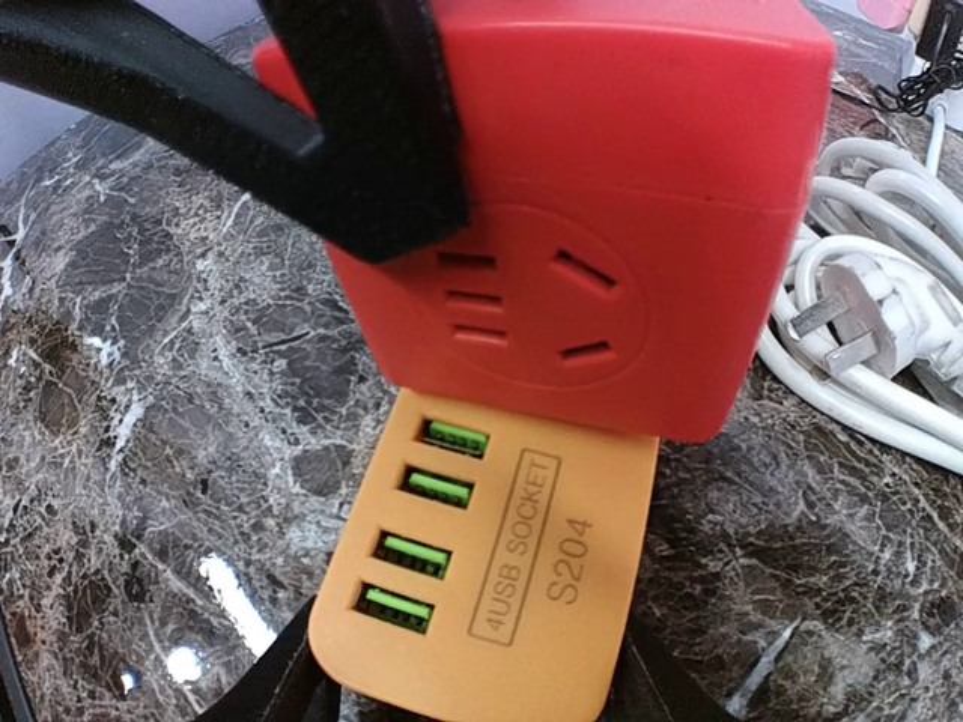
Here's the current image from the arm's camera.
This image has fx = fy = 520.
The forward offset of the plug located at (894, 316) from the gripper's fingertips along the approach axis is 4 cm.
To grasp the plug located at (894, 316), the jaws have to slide right.
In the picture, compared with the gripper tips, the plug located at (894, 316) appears higher.
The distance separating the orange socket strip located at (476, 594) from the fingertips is 3 cm.
